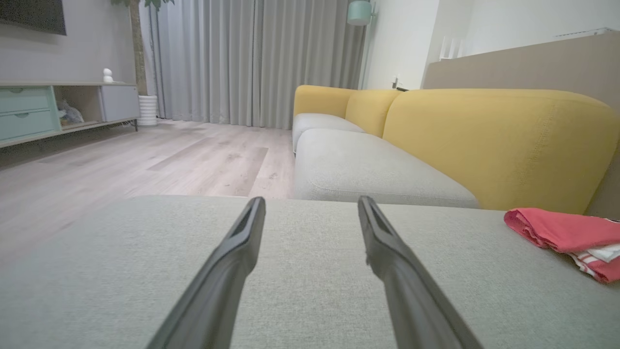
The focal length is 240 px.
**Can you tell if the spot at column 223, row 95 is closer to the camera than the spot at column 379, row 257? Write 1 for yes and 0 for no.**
0

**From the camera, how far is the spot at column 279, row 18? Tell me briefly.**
314 cm.

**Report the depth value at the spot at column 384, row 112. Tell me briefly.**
169 cm from the camera.

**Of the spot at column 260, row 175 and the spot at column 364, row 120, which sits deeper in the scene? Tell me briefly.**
Farther: the spot at column 364, row 120

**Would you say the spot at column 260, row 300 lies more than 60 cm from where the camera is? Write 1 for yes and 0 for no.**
0

